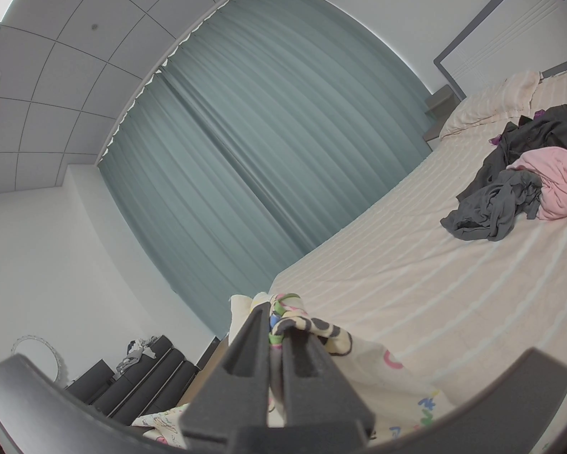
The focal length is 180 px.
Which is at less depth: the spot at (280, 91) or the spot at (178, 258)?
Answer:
spot at (280, 91)
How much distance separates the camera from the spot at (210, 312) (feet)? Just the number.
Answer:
6
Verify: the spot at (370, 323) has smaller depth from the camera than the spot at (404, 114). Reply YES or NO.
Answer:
YES
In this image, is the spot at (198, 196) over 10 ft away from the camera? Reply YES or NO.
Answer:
NO
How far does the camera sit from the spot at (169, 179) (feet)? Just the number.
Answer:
5
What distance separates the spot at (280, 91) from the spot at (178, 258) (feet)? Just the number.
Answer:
6
